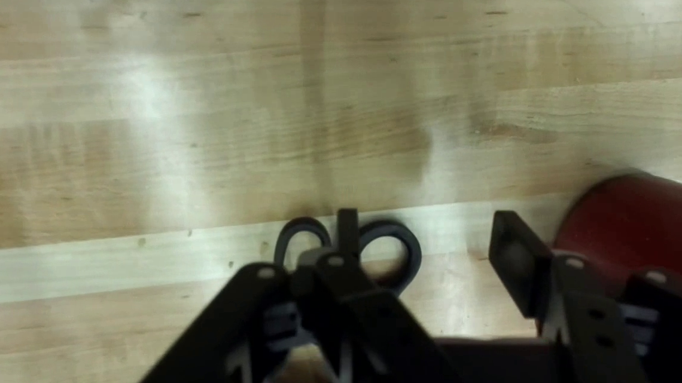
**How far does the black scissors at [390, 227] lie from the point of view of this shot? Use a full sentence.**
The depth of the black scissors at [390, 227] is 210 mm.

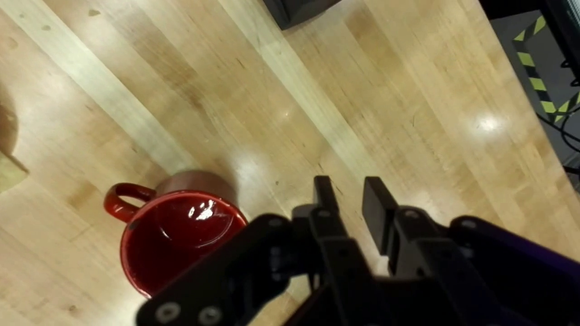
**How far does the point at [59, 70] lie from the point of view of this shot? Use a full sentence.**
The depth of the point at [59, 70] is 265 mm.

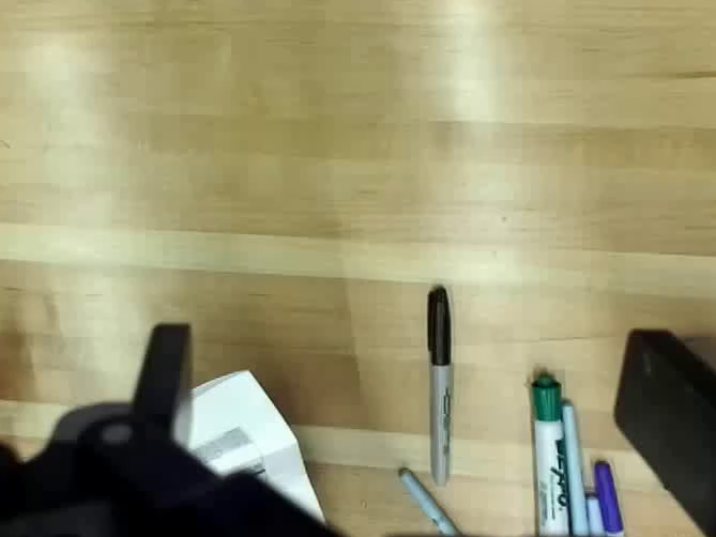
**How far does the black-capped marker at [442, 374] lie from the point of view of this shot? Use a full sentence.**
The depth of the black-capped marker at [442, 374] is 532 mm.

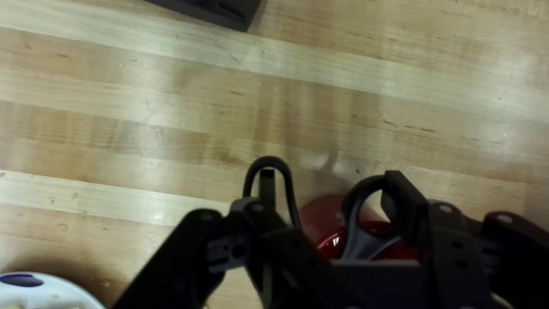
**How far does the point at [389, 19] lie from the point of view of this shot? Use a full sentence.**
The depth of the point at [389, 19] is 242 mm.

